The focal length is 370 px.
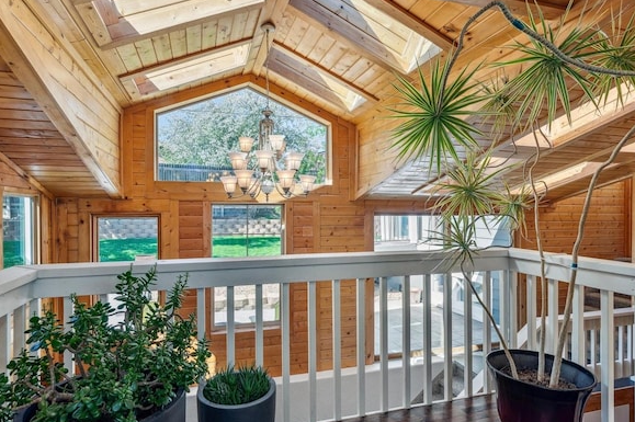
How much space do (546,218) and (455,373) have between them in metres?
3.23

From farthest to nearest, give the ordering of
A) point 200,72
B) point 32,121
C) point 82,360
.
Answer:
point 200,72
point 32,121
point 82,360

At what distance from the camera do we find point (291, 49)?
3.92 metres

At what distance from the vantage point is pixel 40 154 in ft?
10.3

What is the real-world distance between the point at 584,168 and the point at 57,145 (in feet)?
19.8

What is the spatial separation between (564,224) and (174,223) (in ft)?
19.7

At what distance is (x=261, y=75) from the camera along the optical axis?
484cm

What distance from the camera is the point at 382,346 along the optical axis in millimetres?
1886

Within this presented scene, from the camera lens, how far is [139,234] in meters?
4.63

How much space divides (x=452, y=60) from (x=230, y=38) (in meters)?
2.85

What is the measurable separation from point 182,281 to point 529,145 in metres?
3.82

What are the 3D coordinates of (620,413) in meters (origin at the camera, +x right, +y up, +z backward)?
(3.02, -2.03, -3.75)

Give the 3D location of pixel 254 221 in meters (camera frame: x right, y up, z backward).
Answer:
(-0.86, -0.15, -5.06)

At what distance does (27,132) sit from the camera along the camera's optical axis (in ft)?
9.16

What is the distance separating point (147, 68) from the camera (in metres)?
3.49

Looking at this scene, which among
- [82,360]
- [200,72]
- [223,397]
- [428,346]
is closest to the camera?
[82,360]

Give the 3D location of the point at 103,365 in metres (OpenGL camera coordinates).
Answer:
(-0.61, -0.44, -1.04)

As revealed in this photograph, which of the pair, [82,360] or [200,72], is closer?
[82,360]

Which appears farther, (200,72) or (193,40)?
(200,72)

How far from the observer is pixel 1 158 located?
311 centimetres

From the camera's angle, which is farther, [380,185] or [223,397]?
[380,185]

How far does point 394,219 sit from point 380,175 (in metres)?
1.32

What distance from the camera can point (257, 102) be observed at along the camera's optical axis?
5.00 metres
